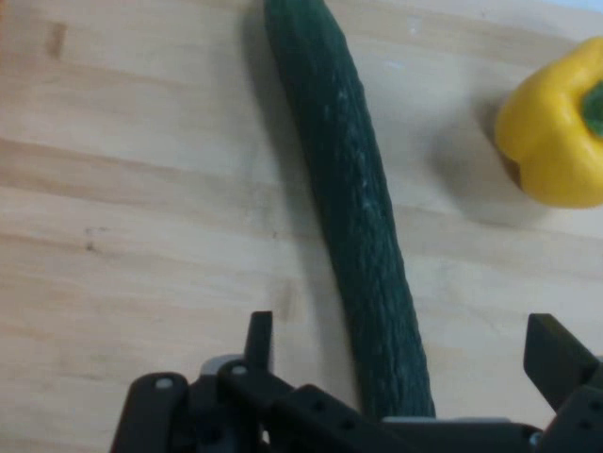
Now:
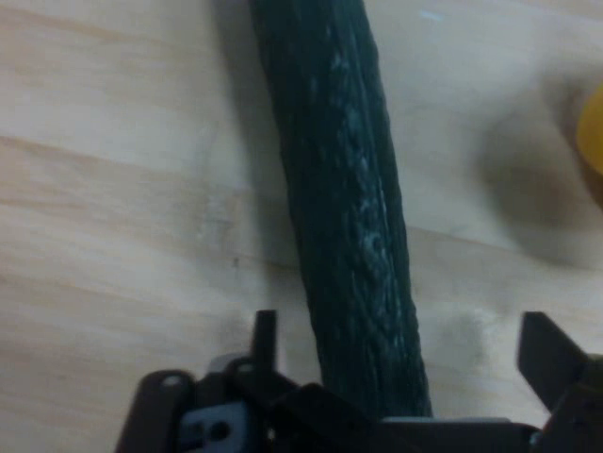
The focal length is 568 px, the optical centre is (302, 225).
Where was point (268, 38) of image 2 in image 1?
[291, 81]
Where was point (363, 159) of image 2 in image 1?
[361, 153]
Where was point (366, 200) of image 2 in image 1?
[365, 180]
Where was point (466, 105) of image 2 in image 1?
[421, 121]
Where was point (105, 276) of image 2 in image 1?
[185, 249]
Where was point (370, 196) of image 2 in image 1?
[368, 178]
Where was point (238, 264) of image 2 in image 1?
[276, 236]
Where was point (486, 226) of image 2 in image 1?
[442, 202]
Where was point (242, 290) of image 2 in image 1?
[280, 254]
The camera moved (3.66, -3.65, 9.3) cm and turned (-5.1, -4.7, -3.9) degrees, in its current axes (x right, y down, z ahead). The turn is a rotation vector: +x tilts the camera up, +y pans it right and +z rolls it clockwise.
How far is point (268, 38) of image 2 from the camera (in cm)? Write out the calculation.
Same point in image 1: (291, 81)
Lens distortion: small
Without the rotation = (291, 81) rotated by (5.1, 4.7, 3.9) degrees = (350, 27)
Shift in x = 350 − 268 = 82 px
Pixels from centre = 350 − 302 = 48 px
Depth = (focal length × move right − pixels from centre × move ahead) / shift = (568 × 3.66 − 48 × 9.3) / 82 = (2078.88 − 446.4) / 82 = 1632.48 / 82 = 19.9 cm
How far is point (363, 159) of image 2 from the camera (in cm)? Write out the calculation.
Same point in image 1: (361, 153)
Lens distortion: small
Without the rotation = (361, 153) rotated by (5.1, 4.7, 3.9) degrees = (417, 106)
Shift in x = 417 − 363 = 54 px
Pixels from centre = 417 − 302 = 115 px
Depth = (focal length × move right − pixels from centre × move ahead) / shift = (568 × 3.66 − 115 × 9.3) / 54 = (2078.88 − 1069.5) / 54 = 1009.38 / 54 = 18.7 cm
